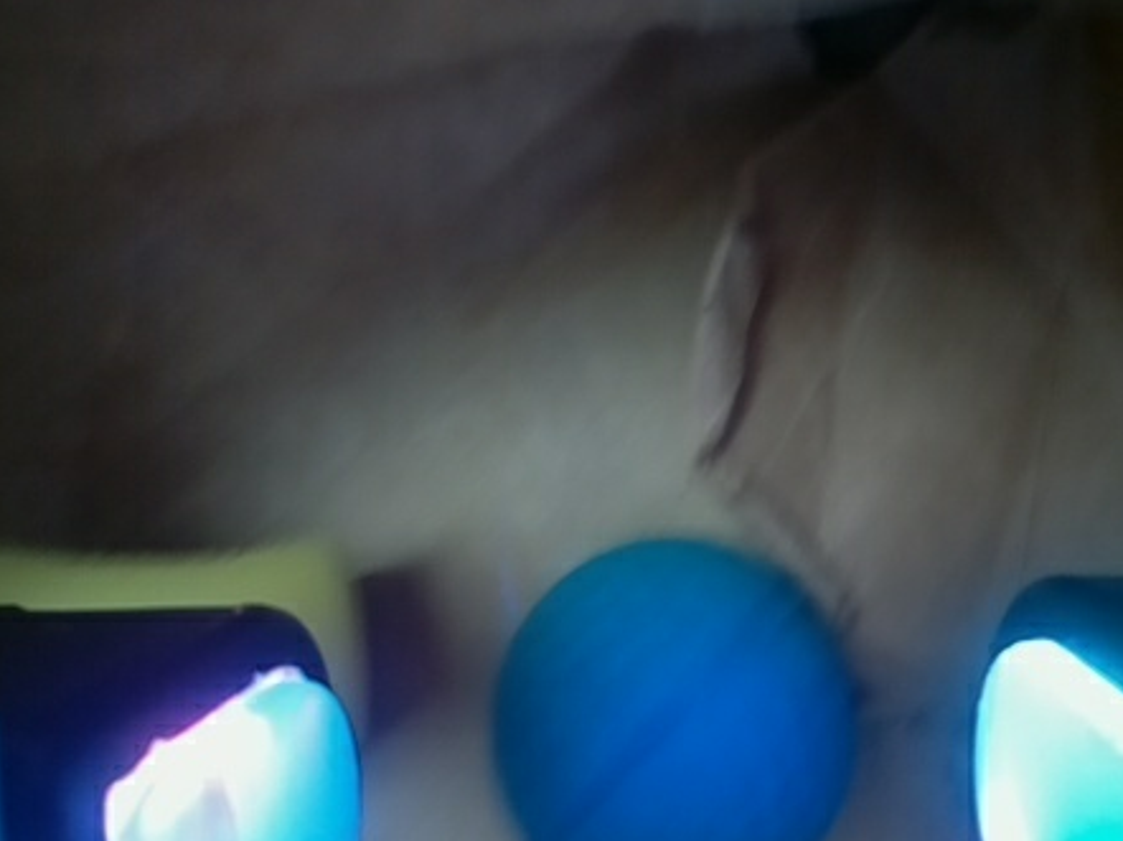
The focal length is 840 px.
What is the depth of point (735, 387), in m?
0.099
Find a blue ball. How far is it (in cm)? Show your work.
Location: (677, 694)
Opposite edges: (496, 731), (854, 731)
Apparent size = 854 - 496 = 358 px
True size ~ 3.7 cm
Distance from the camera = focal length * true size / apparent size = 840 * 3.7 / 358 = 8.7 cm
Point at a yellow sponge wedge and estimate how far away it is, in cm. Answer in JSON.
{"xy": [298, 580], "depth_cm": 9.9}
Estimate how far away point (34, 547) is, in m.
0.114
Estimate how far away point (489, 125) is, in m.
0.114
